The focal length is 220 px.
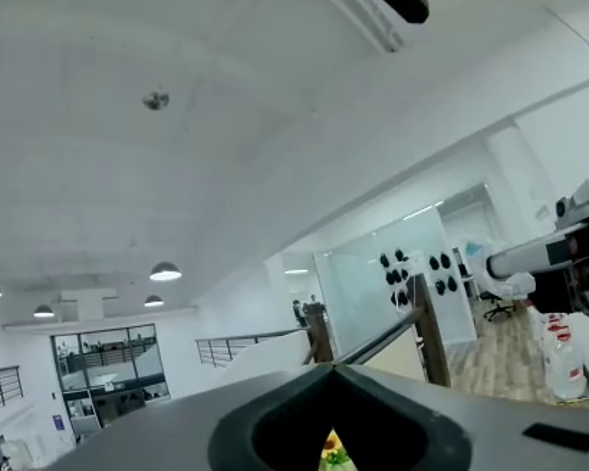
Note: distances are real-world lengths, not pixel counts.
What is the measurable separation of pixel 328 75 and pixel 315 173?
121.1cm

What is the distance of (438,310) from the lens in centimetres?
298.7

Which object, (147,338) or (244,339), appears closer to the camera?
(244,339)

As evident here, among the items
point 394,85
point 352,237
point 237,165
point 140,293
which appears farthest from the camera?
point 140,293

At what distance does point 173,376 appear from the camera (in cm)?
543.2

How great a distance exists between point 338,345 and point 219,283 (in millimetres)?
2844

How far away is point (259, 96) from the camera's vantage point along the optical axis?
2.316 m

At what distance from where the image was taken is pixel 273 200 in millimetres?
3111

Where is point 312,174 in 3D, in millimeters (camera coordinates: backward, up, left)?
(-2572, 734, -204)

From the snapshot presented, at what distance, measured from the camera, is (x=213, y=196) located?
4.047 m

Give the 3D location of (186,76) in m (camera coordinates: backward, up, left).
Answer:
(-1.987, 1.675, 1.178)

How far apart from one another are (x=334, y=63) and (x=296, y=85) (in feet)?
1.660

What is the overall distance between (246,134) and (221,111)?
20.14 inches

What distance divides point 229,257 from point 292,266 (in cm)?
130.3

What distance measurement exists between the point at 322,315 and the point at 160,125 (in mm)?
3153

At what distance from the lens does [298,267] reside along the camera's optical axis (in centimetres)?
460.6

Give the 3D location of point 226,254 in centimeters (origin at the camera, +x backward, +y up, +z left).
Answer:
(-420.4, -36.2, 133.2)

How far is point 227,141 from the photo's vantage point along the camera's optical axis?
301.2 centimetres

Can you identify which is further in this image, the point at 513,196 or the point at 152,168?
the point at 152,168

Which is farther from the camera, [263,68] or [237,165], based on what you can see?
[237,165]

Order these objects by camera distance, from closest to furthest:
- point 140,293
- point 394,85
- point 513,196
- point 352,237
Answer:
point 394,85, point 513,196, point 352,237, point 140,293

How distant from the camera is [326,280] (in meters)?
4.619

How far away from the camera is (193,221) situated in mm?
4567
